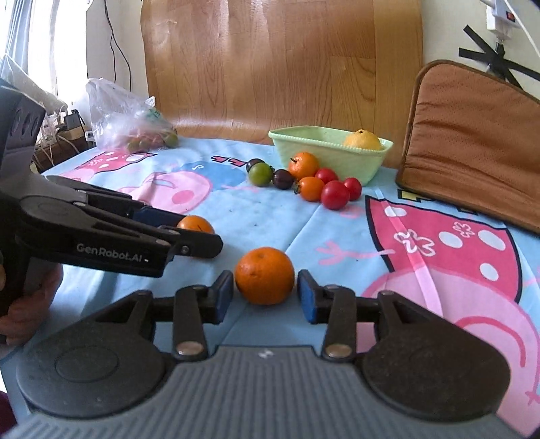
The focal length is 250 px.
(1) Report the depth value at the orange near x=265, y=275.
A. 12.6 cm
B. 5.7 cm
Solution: A.
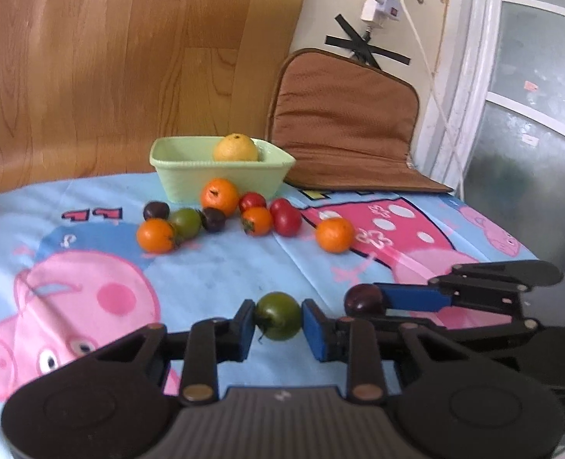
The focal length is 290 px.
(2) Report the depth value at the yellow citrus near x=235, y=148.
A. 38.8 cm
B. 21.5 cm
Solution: A.
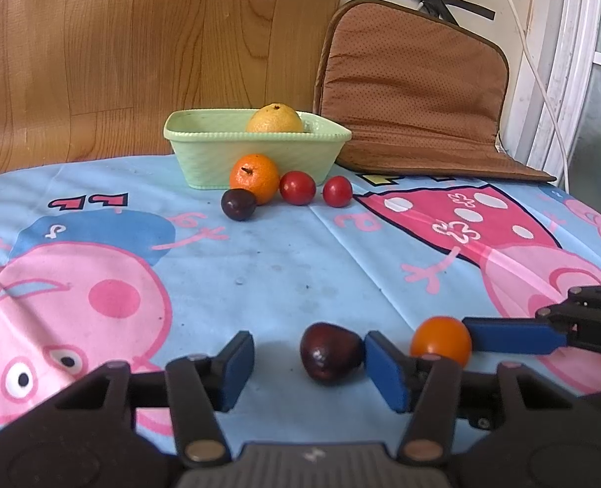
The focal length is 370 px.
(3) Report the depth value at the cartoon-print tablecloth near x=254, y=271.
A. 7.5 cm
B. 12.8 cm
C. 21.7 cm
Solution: C.
